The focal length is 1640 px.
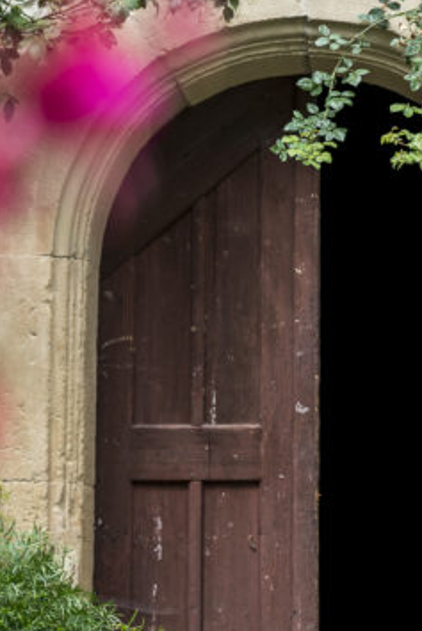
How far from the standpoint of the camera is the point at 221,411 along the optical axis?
5542 millimetres

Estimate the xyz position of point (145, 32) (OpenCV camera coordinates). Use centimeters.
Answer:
(-21, -91, 530)

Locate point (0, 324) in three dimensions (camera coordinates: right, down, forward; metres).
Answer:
(-0.66, 0.03, 5.16)

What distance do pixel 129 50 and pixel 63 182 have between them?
1.57ft

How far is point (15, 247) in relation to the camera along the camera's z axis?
520 cm

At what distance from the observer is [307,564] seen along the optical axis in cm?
544

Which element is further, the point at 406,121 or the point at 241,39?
the point at 406,121

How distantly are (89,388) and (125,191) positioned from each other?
760 mm

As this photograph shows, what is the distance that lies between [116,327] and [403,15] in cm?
143

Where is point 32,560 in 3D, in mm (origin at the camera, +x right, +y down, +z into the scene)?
(-485, 671, 4500)

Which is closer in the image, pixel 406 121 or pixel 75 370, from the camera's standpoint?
pixel 75 370

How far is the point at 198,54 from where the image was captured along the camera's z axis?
211 inches

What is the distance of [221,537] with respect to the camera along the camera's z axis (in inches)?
217

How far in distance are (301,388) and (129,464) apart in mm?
633

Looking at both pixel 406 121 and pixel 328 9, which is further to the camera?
pixel 406 121

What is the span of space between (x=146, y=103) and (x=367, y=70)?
74 centimetres

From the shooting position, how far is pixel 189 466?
550 cm

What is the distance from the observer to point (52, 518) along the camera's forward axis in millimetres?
5087

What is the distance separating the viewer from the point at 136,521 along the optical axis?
550cm

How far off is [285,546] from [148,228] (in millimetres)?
1181

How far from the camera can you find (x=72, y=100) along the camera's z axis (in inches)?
74.0
